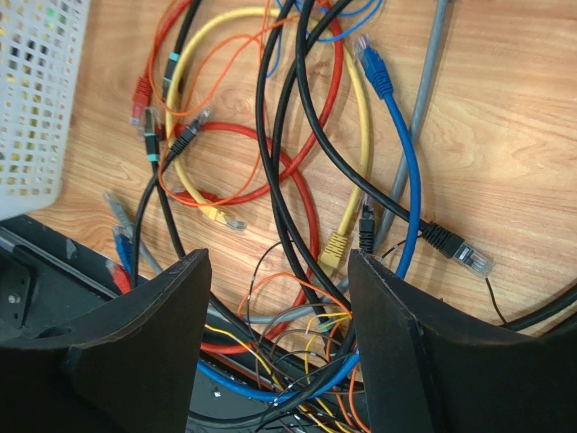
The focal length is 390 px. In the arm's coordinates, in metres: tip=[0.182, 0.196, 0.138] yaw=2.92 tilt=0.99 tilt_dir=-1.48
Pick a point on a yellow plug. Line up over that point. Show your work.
Yellow plug: pixel (330, 257)
Going straight down, the gripper lands at: (358, 245)
Offset right in the image ≈ -0.017 m
Offset up in the image ≈ -0.008 m
Image right, in the arm's axes = (cos(yaw), sin(yaw)) = (cos(2.92), sin(2.92)) = (-0.976, 0.220)
Image up, in the arm's axes = (-sin(yaw), cos(yaw)) = (-0.220, -0.976)
Move = offset right × image right + offset up × image up = -0.017 × (-0.976, 0.220) + (-0.008) × (-0.220, -0.976) = (0.018, 0.004) m
Target = tip + move = (0.182, 0.196) + (0.018, 0.004) = (0.200, 0.200) m
Length of the move = √(0.018² + 0.004²) = 0.018 m
Lined up before the move (within 0.02 m)? 0.018 < 0.02, so yes
